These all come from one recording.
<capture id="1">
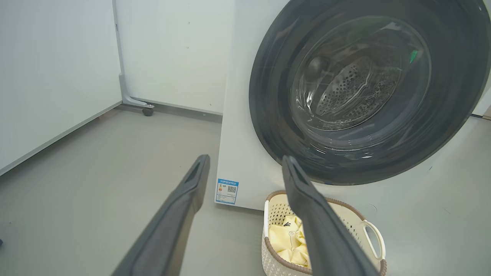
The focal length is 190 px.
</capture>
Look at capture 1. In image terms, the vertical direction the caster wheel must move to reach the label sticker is down.
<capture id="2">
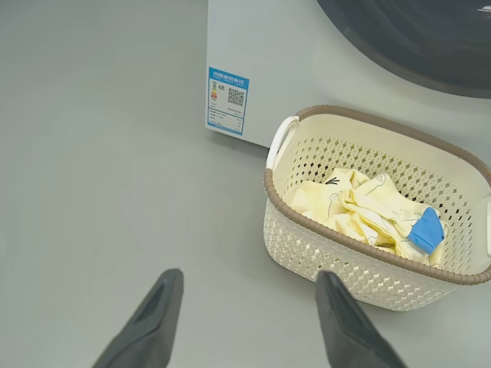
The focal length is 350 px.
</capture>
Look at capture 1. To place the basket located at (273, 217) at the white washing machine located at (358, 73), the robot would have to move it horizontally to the right in the image.
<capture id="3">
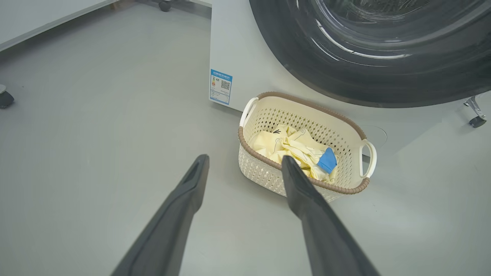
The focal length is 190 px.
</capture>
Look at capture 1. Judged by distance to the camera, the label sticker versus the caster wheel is closer.
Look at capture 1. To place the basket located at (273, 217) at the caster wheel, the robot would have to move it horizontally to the left in the image.
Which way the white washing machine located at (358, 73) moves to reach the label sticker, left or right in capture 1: left.
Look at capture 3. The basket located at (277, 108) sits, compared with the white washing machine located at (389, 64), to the left in the photo.
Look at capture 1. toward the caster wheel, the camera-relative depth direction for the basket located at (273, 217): farther
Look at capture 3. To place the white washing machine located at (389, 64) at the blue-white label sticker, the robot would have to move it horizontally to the left in the image.
